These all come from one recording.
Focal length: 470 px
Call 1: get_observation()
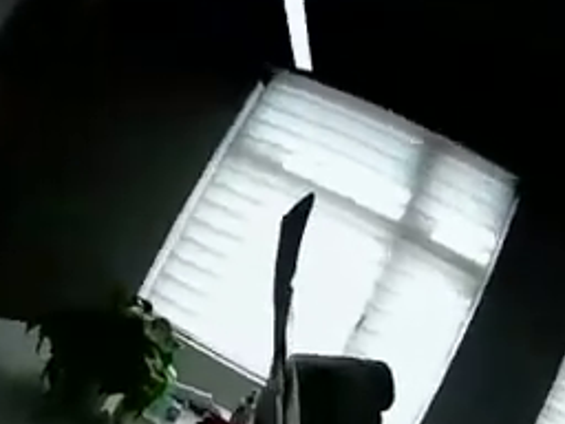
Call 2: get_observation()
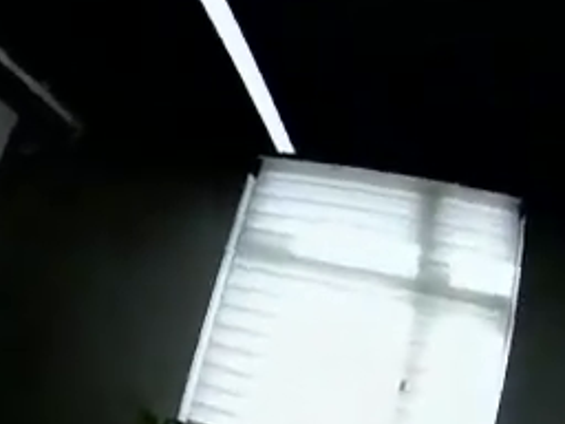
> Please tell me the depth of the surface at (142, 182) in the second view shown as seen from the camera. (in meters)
3.24 metres
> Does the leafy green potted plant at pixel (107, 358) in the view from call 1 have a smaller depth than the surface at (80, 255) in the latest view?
yes
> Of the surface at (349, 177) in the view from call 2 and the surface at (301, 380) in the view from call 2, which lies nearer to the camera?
the surface at (301, 380) in the view from call 2
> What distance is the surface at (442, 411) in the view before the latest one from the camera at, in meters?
2.22 metres
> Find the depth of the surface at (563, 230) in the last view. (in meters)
2.44 metres
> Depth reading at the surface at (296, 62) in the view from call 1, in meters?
2.59 metres
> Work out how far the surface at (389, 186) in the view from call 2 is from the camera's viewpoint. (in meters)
2.86 metres
